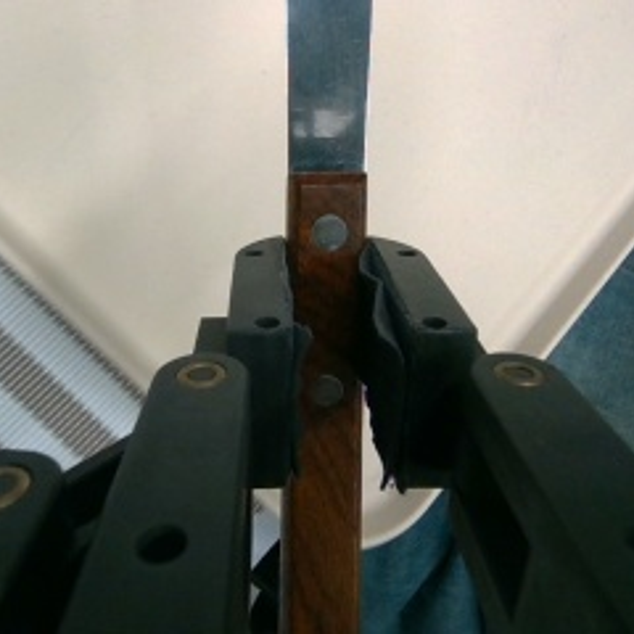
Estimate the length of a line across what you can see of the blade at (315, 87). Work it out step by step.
Actual size ≈ 1.2 cm
Edge pixels: (289, 87), (365, 87)
Size in pixels = 365 - 289 = 76 px
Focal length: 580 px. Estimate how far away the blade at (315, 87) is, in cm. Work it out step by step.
Distance = focal length × actual size / size in pixels = 580 × 1.2 / 76 = 9.2 cm
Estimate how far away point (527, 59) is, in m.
0.213
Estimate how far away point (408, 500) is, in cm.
19.6
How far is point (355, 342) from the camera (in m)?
0.102
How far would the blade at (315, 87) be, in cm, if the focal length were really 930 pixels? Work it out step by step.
Distance = focal length × actual size / size in pixels = 930 × 1.2 / 76 = 14.7 cm
